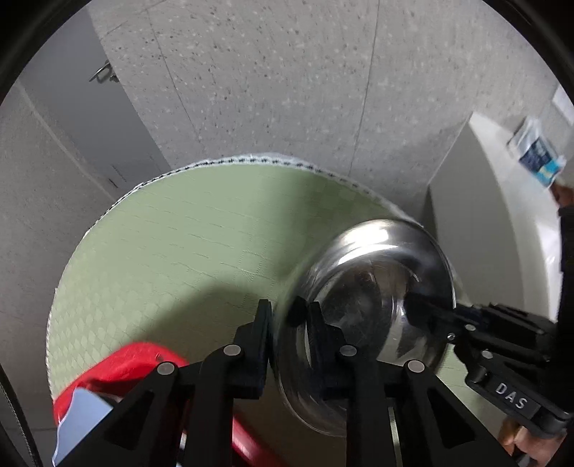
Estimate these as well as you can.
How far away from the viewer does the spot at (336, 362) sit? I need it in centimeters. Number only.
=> 7.3
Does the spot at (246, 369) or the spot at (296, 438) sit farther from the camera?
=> spot at (296, 438)
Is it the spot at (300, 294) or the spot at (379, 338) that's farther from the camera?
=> spot at (379, 338)
